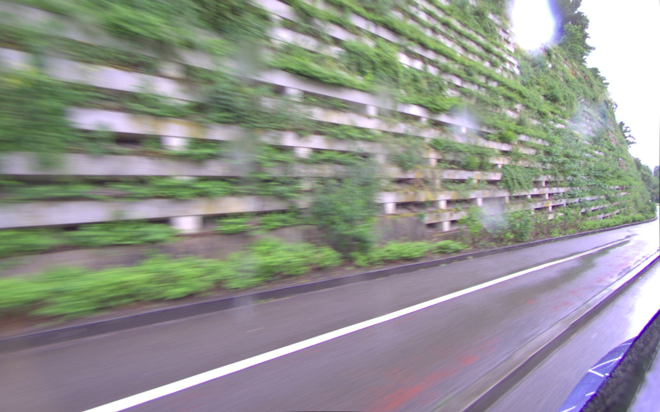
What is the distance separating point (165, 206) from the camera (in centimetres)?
484

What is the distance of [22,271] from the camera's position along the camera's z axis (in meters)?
3.71

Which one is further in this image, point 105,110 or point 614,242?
point 614,242

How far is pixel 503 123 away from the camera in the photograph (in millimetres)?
13265

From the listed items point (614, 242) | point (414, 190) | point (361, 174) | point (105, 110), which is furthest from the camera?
point (614, 242)

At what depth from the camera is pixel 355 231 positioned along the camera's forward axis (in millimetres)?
6093

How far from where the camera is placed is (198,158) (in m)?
5.24

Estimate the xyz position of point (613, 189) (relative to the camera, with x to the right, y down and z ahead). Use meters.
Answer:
(20.00, -0.85, 23.74)

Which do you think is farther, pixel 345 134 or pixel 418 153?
pixel 418 153

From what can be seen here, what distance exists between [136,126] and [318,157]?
3.23 metres

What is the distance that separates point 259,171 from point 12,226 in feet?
10.6

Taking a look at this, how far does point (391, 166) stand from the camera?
8262 millimetres

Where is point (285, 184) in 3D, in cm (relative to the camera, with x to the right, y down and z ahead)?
(-72, -31, 612)

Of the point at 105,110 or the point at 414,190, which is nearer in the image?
the point at 105,110

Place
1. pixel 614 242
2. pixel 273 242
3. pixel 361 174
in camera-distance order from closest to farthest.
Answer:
pixel 273 242, pixel 361 174, pixel 614 242

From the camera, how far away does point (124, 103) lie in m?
4.84

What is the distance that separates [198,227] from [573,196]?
1969 cm

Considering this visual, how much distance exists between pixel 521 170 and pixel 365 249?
1033cm

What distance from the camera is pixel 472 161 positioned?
11.0 m

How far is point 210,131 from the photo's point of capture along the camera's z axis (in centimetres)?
554

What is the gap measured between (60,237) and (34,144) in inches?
44.2

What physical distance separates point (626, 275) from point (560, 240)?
5969mm

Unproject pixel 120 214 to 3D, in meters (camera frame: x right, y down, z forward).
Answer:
(-2.67, 0.15, 4.44)
